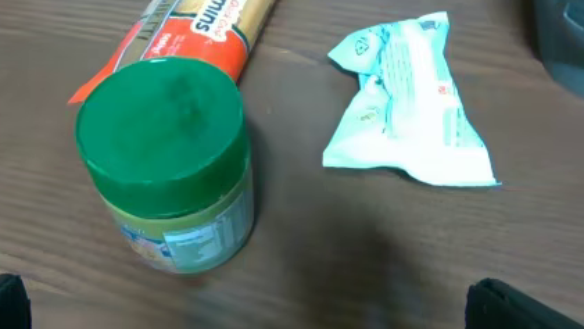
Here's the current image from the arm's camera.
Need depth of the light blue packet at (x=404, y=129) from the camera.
It's 22.2 cm away.
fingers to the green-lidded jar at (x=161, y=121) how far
About 9.2 cm from the green-lidded jar at (x=161, y=121).
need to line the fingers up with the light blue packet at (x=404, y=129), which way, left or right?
The answer is right.
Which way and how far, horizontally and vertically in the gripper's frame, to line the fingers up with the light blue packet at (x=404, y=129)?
It's 7.9 cm to the right and 2.0 cm down.
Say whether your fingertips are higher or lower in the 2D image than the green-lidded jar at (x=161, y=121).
In the 2D image, the fingertips appear lower than the green-lidded jar at (x=161, y=121).
